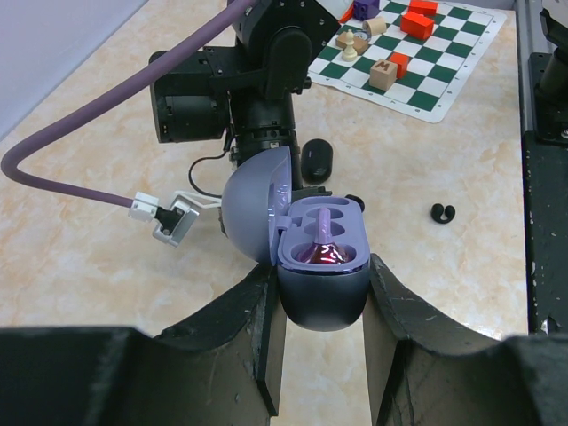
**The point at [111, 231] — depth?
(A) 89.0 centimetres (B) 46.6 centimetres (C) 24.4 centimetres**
B

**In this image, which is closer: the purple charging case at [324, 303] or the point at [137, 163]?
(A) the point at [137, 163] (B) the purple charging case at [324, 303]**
B

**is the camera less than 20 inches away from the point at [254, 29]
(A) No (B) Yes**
B

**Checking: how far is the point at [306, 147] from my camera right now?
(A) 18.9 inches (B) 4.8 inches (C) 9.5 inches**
A

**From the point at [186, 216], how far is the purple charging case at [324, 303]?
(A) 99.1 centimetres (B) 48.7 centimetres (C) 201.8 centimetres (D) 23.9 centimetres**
D

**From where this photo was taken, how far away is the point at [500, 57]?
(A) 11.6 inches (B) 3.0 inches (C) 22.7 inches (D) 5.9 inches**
C

